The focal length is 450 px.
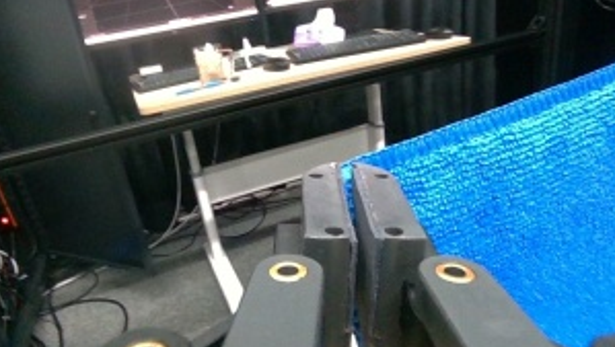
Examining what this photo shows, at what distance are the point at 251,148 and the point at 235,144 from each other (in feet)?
0.296

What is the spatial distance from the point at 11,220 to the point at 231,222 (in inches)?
32.91

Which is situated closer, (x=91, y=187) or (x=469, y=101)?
(x=91, y=187)

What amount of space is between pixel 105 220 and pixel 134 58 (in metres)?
0.620

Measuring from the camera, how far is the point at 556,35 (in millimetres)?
1299

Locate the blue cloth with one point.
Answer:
[587, 247]

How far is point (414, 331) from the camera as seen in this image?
0.073 metres

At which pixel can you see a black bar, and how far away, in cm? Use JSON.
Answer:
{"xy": [175, 126], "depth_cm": 95.0}

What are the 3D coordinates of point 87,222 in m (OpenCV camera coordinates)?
(-0.767, 0.172, 1.536)

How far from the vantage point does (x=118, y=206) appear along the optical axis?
1425 mm

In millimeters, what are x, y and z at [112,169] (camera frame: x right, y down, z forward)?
(-604, -13, 1367)

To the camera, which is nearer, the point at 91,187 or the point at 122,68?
the point at 91,187

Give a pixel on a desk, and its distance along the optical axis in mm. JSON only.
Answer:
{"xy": [276, 74], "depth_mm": 1223}

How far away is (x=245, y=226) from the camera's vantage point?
6.334ft

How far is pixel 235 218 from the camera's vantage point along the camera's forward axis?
2.000 m

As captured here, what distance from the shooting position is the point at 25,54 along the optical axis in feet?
4.397

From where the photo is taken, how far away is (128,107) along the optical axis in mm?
1743

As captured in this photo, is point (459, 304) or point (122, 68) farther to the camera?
point (122, 68)

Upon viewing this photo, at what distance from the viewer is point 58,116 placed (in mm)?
1380

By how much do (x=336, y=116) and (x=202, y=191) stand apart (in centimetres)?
84.7
